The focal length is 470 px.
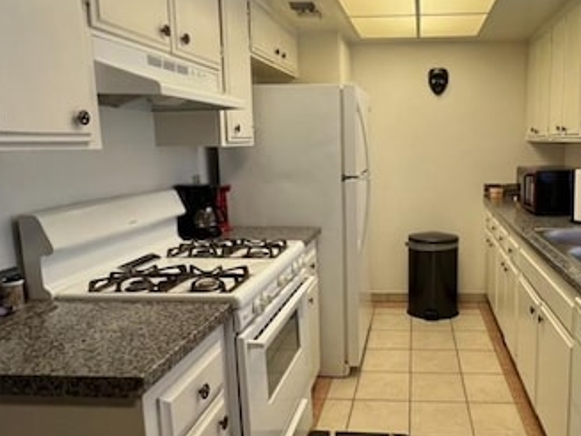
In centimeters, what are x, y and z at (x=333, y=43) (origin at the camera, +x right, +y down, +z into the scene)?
(34, -130, 348)

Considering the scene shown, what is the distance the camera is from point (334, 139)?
273 centimetres

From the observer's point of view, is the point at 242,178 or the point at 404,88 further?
the point at 404,88

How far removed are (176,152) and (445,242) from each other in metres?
2.11

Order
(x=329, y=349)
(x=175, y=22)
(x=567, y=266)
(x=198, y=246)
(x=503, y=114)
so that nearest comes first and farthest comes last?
(x=567, y=266) < (x=175, y=22) < (x=198, y=246) < (x=329, y=349) < (x=503, y=114)

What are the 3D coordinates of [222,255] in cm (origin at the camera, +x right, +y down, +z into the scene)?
(-27, 16, 218)

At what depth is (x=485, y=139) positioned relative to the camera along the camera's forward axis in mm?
3741

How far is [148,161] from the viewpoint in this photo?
2407 millimetres

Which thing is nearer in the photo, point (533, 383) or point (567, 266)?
point (567, 266)

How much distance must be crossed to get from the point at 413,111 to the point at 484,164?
2.52ft

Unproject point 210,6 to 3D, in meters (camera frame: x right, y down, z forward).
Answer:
(-0.33, -0.95, 2.22)

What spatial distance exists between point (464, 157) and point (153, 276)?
9.43ft

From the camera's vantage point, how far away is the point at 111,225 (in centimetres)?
201

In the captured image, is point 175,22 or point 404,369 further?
point 404,369

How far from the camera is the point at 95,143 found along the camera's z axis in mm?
1538

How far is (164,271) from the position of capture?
1.94 meters

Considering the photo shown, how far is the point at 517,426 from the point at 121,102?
2.37m

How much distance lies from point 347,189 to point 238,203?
660 mm

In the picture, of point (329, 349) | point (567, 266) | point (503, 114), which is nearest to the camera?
point (567, 266)

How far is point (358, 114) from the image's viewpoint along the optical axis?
2790mm

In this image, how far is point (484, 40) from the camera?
3.59 m

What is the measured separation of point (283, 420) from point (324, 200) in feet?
4.17

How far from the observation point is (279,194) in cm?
288
